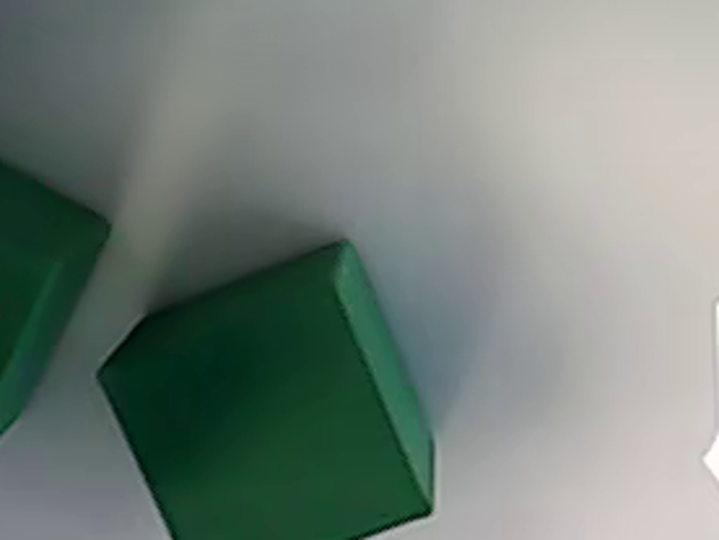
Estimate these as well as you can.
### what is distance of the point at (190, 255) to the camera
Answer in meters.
Its depth is about 0.133 meters.

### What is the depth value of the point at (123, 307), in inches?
I'd estimate 5.3 inches.

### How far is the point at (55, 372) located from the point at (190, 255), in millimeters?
Approximately 18 millimeters.

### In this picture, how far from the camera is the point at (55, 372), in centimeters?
Roughly 13.6 centimeters from the viewpoint.

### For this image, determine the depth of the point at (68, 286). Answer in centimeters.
12.4 centimeters, roughly.

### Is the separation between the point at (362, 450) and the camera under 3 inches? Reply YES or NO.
NO.

